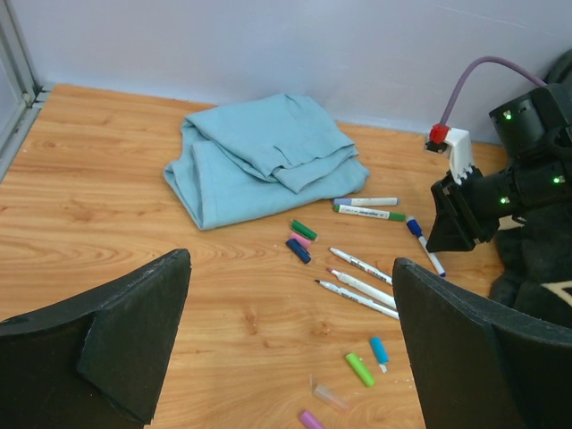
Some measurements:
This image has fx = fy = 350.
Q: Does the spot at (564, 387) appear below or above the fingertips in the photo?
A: below
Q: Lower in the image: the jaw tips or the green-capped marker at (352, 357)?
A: the green-capped marker at (352, 357)
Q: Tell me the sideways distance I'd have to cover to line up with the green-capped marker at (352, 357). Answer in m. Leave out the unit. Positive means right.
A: 0.071
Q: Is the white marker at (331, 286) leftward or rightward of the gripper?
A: right
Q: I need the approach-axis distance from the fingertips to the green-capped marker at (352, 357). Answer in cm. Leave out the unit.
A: 5.6
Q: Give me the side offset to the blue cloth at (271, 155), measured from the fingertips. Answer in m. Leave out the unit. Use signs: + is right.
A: -0.038
